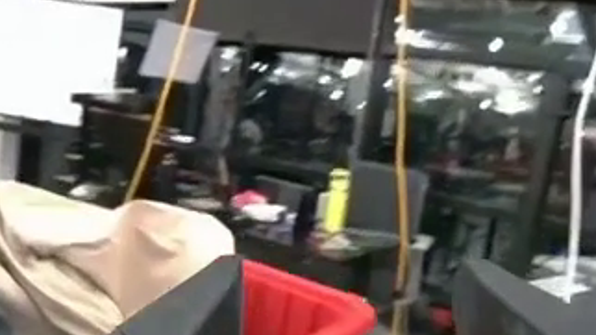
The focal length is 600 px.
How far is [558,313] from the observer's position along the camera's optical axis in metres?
0.080

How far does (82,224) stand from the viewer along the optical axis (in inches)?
24.65

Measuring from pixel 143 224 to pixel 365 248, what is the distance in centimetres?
185.9

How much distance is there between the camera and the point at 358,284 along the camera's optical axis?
2.384 meters

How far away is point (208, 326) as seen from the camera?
76 mm

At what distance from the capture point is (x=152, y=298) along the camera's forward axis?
634 mm

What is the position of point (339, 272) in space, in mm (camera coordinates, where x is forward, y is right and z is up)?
(2270, 157, -401)

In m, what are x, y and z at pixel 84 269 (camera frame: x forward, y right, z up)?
(0.610, -0.220, -0.105)

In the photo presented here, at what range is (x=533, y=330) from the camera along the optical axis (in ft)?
0.257

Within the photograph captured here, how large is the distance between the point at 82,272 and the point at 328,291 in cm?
25.3

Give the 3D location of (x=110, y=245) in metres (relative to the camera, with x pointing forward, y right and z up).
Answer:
(0.627, -0.198, -0.082)

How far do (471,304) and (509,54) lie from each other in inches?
147.92

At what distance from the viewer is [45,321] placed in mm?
579

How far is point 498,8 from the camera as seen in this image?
11.752 feet

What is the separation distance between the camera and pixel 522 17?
3.524m
